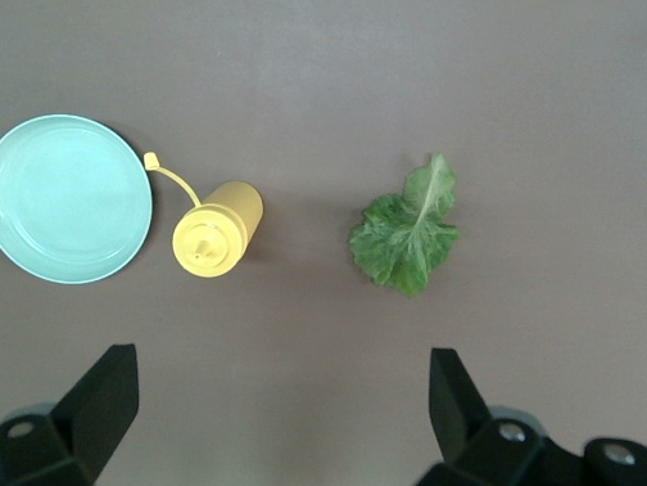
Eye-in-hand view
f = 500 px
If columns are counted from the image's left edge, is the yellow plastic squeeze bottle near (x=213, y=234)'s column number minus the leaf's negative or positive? negative
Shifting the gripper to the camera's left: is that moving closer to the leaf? no
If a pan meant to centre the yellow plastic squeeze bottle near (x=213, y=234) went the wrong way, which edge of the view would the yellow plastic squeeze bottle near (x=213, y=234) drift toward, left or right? left
